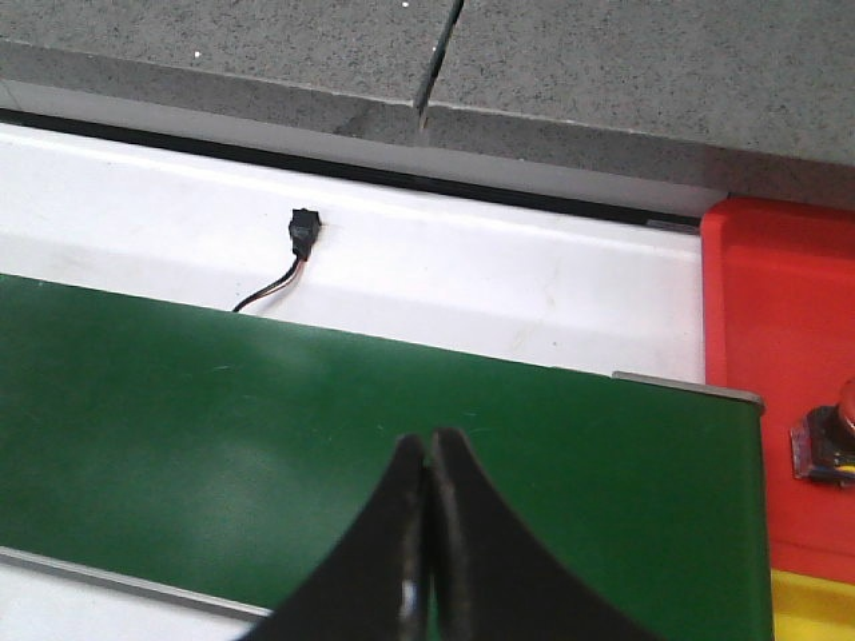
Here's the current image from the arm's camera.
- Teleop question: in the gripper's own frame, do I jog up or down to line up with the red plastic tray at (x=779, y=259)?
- Down.
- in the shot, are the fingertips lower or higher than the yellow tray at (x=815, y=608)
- Higher.
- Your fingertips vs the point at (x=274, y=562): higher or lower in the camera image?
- Higher.
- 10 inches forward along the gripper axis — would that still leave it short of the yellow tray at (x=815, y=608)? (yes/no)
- no
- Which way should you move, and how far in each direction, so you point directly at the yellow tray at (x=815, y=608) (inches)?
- 7.9 inches right and 7.8 inches down.
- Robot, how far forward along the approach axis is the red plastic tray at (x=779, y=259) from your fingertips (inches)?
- 14.3 inches.
